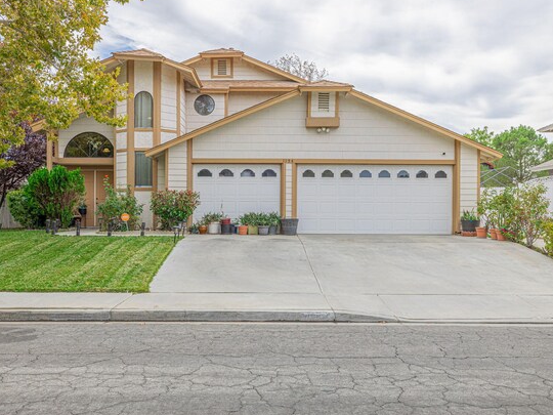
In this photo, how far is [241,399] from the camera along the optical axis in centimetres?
443

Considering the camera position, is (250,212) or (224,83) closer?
(250,212)

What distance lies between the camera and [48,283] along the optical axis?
373 inches

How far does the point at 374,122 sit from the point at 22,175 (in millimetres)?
13962

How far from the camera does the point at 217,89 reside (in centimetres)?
2076

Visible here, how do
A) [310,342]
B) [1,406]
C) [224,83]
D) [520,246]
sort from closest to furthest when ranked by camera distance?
[1,406] < [310,342] < [520,246] < [224,83]

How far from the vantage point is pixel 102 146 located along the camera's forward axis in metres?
19.4

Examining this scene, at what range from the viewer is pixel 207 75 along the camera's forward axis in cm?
2291

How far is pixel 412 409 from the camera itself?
4247 mm

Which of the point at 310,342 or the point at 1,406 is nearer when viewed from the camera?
the point at 1,406

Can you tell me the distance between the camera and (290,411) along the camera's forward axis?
4.18 m

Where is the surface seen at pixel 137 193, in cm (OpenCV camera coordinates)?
(-503, -52, 1805)

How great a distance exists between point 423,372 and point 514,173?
62684 mm

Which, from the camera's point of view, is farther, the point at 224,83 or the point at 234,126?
the point at 224,83

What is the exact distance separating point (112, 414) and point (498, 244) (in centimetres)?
1318

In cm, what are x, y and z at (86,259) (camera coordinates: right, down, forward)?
(-437, 120, 1144)

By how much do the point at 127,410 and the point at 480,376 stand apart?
11.4 ft

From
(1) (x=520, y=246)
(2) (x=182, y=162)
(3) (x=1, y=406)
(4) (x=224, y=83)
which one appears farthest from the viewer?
(4) (x=224, y=83)

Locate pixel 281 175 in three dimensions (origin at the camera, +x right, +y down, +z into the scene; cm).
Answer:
(16, -109, 1721)

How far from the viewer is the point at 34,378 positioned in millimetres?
4905

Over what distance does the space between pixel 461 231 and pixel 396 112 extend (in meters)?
4.56

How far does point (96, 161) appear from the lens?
19284 millimetres

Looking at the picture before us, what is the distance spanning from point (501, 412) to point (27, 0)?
1050cm
